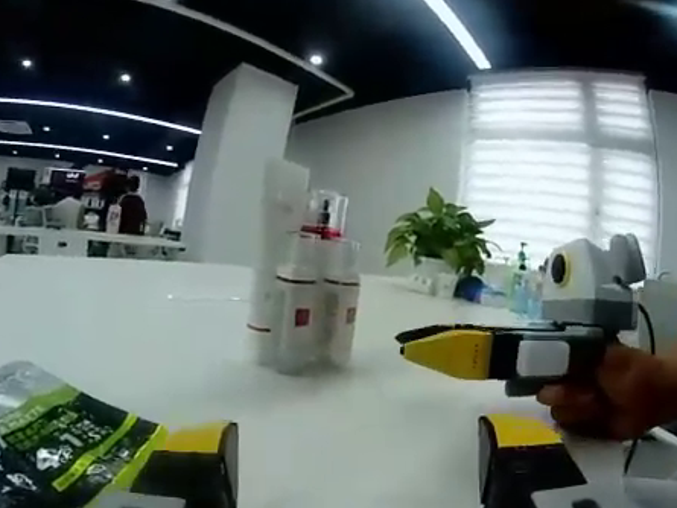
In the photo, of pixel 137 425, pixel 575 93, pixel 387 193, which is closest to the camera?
pixel 137 425

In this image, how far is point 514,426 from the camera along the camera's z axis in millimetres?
86

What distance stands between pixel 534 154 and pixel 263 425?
2656 millimetres

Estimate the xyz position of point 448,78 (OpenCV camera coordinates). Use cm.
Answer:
(102.7, -171.3, 264.6)

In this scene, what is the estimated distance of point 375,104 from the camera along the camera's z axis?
3225 millimetres

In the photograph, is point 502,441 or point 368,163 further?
point 368,163

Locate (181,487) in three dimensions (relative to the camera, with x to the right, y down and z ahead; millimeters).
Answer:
(-42, 59, 60)

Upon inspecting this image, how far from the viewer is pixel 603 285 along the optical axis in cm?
16.1

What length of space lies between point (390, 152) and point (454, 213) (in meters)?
2.08

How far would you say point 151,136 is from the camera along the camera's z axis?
183.85 inches

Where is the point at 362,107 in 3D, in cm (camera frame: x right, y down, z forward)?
(25.6, -164.1, 332.6)

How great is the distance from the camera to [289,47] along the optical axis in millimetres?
2631

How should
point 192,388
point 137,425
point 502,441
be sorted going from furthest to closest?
point 192,388
point 137,425
point 502,441

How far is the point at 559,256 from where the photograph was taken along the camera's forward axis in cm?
20.3

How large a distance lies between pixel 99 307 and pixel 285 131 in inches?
116.76

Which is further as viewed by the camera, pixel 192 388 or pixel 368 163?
pixel 368 163

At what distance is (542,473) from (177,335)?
0.33 meters

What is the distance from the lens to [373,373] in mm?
287

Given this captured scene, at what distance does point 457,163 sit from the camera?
2544 millimetres

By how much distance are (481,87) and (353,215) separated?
1.78 meters

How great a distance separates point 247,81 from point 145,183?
3.58 meters

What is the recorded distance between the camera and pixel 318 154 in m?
3.67

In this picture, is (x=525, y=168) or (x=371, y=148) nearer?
(x=525, y=168)
